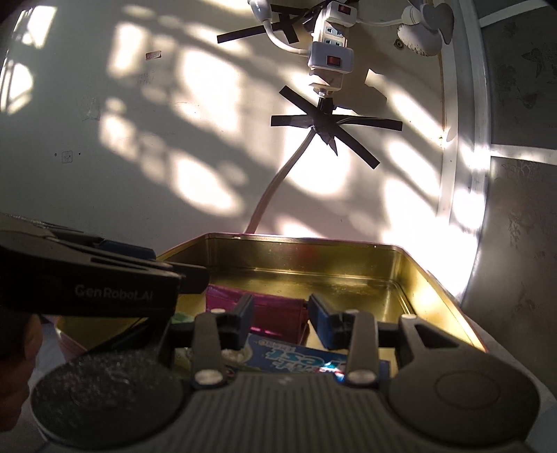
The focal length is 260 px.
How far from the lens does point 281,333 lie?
0.756 feet

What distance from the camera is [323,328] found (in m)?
0.109

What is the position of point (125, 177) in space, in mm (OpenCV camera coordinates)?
(-289, -111, 393)

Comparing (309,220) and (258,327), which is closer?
(258,327)

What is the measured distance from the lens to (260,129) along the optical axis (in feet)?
1.297

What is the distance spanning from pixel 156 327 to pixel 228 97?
0.398m

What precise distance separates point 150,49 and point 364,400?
53.7 cm

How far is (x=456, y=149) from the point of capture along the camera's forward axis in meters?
0.388

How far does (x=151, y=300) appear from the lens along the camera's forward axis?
3.51 inches

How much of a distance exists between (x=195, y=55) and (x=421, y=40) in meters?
0.357

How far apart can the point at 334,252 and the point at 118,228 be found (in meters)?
0.394

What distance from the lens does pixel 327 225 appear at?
1.487ft

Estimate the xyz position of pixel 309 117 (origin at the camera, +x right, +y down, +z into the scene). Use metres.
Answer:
(0.040, -0.199, 0.392)

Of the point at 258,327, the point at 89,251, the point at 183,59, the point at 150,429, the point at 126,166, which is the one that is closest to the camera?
the point at 150,429

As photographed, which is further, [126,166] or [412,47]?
[126,166]

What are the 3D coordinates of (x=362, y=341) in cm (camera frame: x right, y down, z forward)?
(2.4, 3.2, 7.4)

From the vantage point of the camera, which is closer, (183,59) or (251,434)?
(251,434)

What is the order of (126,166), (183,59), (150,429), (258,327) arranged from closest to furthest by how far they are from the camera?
(150,429) < (258,327) < (183,59) < (126,166)

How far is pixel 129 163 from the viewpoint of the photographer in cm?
38.6

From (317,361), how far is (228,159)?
34.0 centimetres

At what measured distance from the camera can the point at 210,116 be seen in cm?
38.1

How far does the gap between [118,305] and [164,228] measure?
386 mm

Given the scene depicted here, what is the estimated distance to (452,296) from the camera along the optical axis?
17.73 inches
